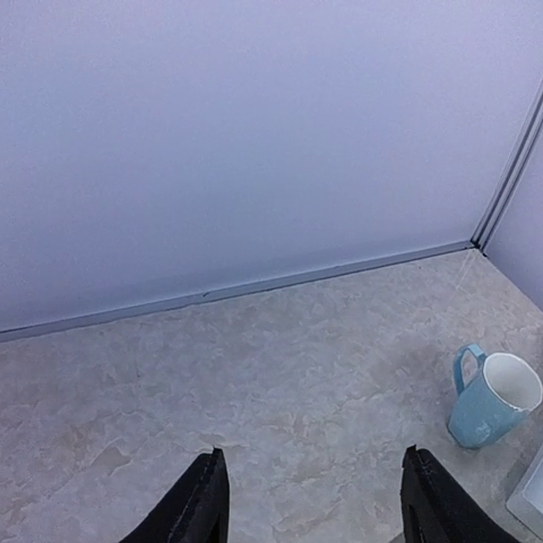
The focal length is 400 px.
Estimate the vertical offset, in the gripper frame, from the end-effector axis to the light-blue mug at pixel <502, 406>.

down 20.3 centimeters

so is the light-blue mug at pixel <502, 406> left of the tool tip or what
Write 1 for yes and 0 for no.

0

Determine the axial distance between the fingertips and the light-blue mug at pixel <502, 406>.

20.8 centimeters

